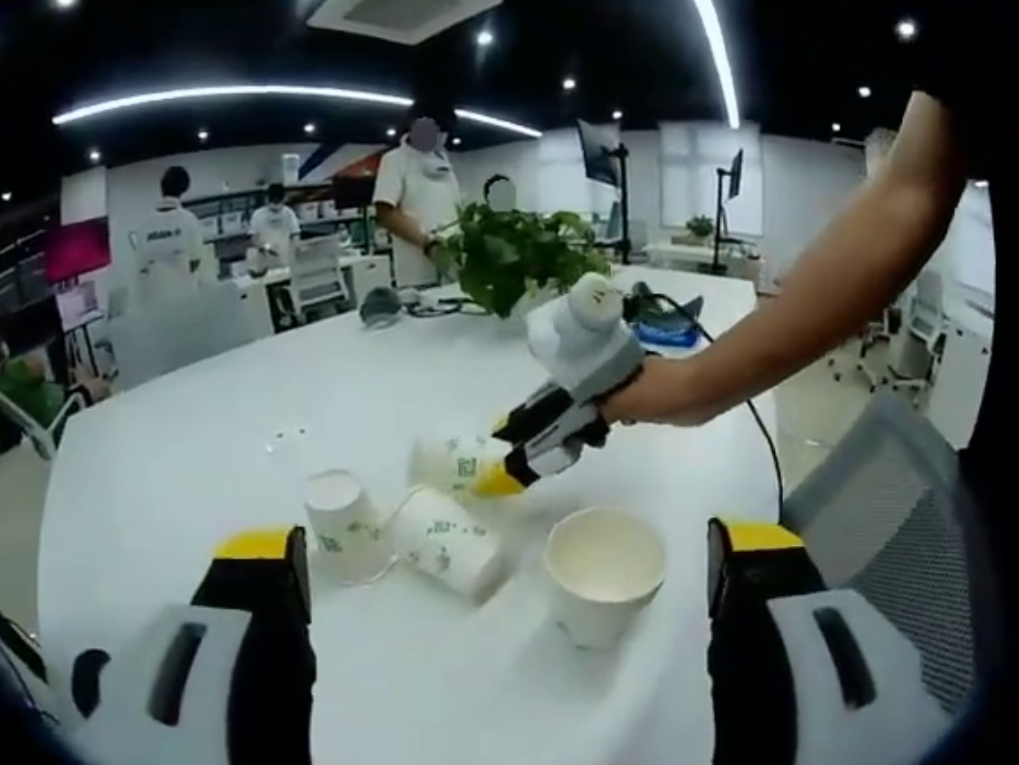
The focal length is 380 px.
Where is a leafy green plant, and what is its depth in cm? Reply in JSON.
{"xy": [514, 248], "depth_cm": 77.5}
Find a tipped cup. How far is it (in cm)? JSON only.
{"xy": [448, 541], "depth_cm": 25.1}
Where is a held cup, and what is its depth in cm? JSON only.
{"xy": [455, 464], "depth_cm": 32.1}
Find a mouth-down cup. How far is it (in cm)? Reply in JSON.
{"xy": [339, 522], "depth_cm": 24.9}
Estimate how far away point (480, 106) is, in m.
4.700
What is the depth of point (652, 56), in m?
2.981
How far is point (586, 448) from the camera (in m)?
0.454
